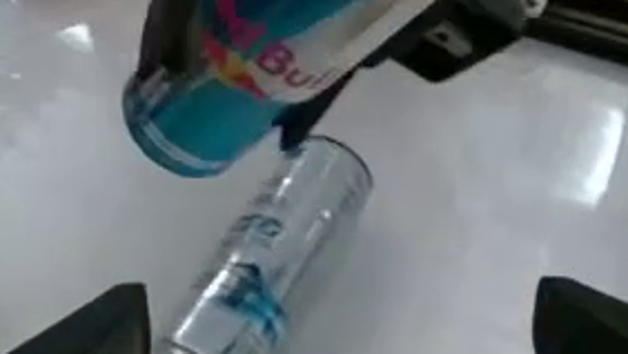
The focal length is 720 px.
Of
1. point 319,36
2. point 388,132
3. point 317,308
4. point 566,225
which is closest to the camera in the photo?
point 319,36

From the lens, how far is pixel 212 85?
9.11 inches

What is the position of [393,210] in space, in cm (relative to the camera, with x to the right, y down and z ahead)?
(4.9, 2.2, 46.6)

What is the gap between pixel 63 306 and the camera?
40.8 cm

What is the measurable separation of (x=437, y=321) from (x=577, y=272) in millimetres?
94

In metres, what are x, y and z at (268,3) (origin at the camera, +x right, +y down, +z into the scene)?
(-0.013, -0.048, 0.204)

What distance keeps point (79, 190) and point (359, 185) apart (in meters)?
0.188

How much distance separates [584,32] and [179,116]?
16.76 inches

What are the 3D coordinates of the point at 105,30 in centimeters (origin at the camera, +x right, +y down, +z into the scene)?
(-17.0, -11.9, 58.0)

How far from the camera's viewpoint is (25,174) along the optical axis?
18.64 inches

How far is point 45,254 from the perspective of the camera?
1.415ft

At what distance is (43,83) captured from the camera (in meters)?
0.534

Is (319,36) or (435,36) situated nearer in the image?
(319,36)

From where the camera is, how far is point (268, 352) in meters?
0.347

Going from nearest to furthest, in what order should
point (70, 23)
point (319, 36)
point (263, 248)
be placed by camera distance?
point (319, 36), point (263, 248), point (70, 23)

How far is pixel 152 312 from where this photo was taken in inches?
15.97

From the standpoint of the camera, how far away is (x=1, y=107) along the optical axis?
51.6 cm

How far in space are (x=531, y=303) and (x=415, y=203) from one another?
0.313 feet

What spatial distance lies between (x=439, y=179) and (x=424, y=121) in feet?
0.185

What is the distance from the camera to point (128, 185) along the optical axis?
468mm

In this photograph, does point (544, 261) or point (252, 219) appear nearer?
point (252, 219)

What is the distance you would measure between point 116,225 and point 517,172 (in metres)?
0.266

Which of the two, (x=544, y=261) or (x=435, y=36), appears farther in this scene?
(x=544, y=261)
